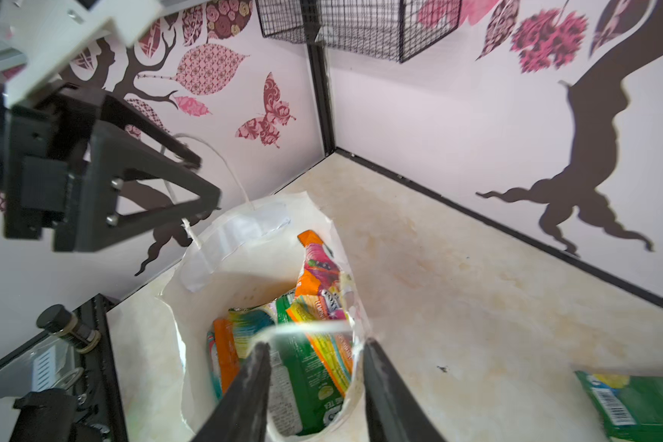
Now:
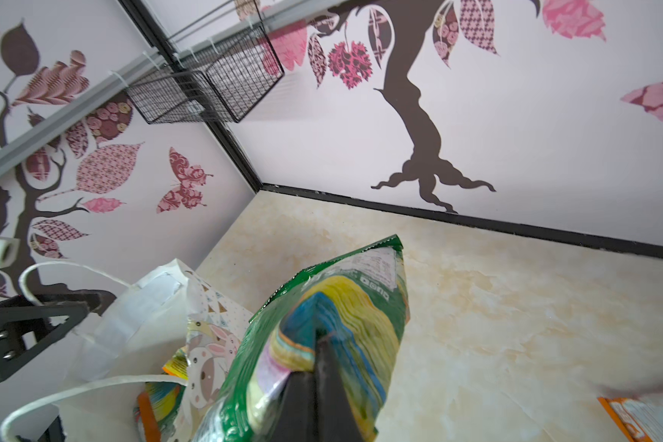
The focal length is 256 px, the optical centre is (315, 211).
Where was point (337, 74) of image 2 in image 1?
[518, 49]
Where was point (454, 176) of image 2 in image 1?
[603, 217]
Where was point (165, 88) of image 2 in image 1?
[289, 5]
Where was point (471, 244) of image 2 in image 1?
[599, 299]
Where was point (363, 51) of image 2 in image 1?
[580, 29]
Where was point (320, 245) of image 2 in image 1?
[402, 233]
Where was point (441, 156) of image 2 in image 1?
[599, 188]
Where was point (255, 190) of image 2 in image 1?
[328, 151]
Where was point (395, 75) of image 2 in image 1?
[606, 73]
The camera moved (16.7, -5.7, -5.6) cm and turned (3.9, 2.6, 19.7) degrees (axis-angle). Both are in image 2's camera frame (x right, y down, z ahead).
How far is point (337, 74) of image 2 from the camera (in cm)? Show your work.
Match in image 1: (518, 49)
Lens distortion: small, but non-square pixels can throw off triangulation
Depth by eye ≈ 48.9 cm
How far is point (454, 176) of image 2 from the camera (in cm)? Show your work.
Match in image 1: (603, 217)
Lens distortion: small
Without the rotation = (603, 217) rotated by (-3.9, -2.6, -19.7) degrees = (565, 143)
Disparity in x = 565 - 454 = 111 px
Pixels from centre = 565 - 315 = 250 px
Depth = (focal length × move right - pixels from centre × move ahead) / disparity = (256 × 16.7 - 250 × (-5.6)) / 111 = (4275.2 - (-1400)) / 111 = 5675.2 / 111 = 51.1 cm
